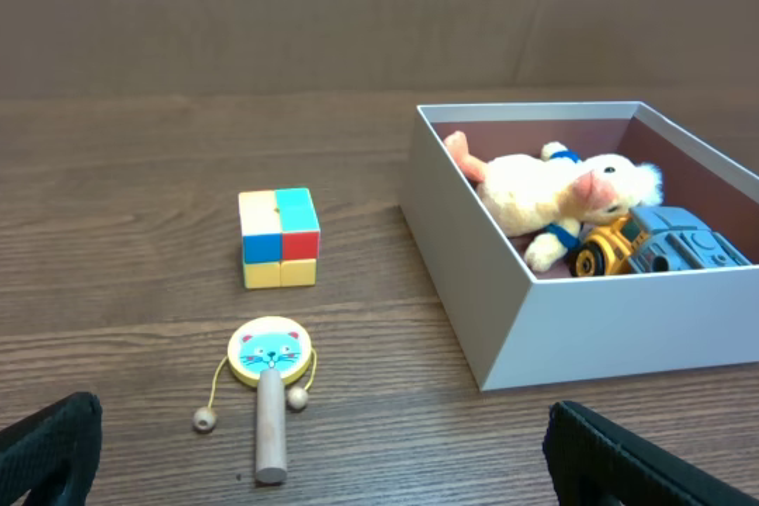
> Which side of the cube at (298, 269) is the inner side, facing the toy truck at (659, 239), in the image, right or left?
right
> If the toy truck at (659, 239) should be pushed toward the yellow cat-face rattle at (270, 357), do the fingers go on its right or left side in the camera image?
right
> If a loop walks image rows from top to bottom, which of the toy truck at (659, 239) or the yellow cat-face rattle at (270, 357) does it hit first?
the toy truck
